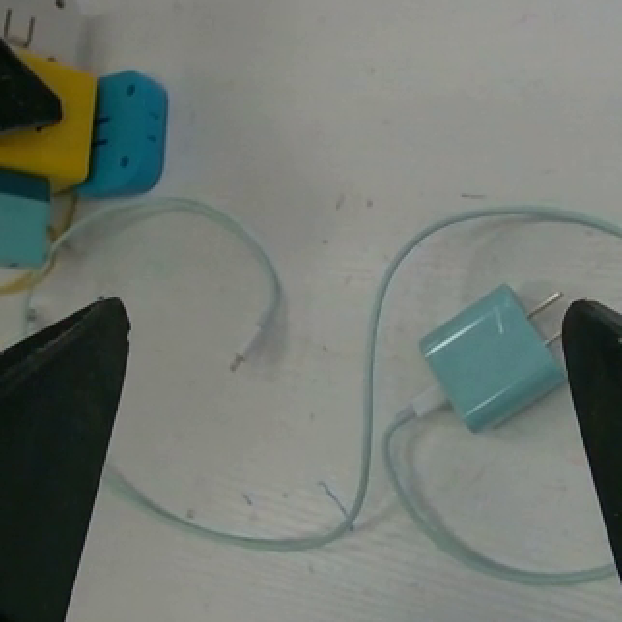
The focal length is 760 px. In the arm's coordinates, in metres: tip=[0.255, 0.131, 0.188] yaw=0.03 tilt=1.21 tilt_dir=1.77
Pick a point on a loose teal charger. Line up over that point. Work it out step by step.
Loose teal charger: at (489, 356)
Where the gripper would land: (516, 384)
Error right in the picture ~ -0.010 m
Error up in the picture ~ 0.010 m
Picture right, in the arm's axes = (cos(yaw), sin(yaw)) = (cos(0.03), sin(0.03)) = (1.000, 0.030)
Picture up, in the arm's axes = (-sin(yaw), cos(yaw)) = (-0.030, 1.000)
Move = error right * picture right + error up * picture up = -0.010 * (1.000, 0.030) + 0.010 * (-0.030, 1.000) = (-0.010, 0.010) m
Goal = tip + move = (0.255, 0.131) + (-0.010, 0.010) = (0.245, 0.141) m
Length of the move = sqrt((-0.010)**2 + 0.010**2) = 0.014 m
Lined up before moving (within 0.02 m)? 0.014 < 0.02, so yes
